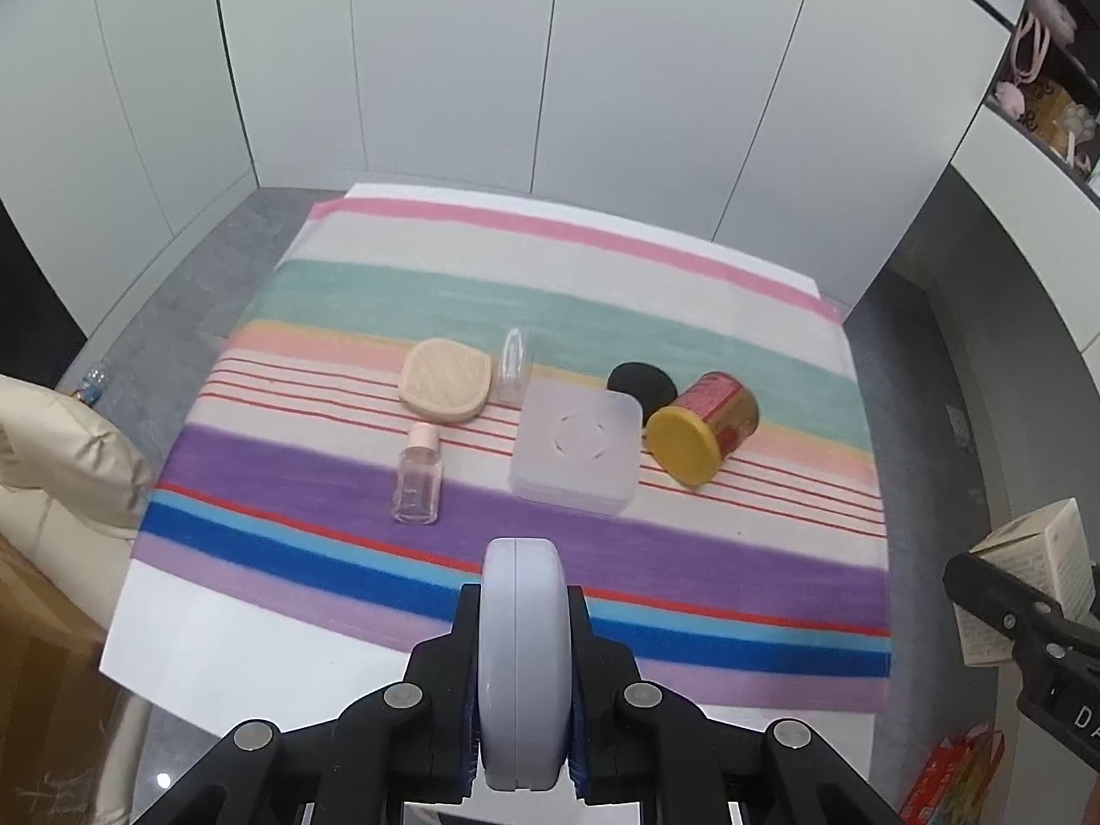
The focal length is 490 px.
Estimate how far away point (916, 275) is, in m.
1.284
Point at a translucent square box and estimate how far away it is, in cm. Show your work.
Location: (575, 449)
Endpoints: (515, 435), (640, 457)
Apparent span = √((640 - 515)² + (457 - 435)²) = 127 px
Physical span ≈ 8.0 cm
Distance = focal length × physical span / apparent span = 490 × 8.0 / 127 = 30.9 cm
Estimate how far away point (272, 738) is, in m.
0.063
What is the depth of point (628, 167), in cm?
95.5
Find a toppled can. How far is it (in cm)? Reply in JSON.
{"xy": [703, 427], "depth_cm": 28.1}
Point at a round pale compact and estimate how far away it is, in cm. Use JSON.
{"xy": [520, 656], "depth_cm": 7.8}
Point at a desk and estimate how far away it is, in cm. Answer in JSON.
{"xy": [213, 656], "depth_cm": 24.9}
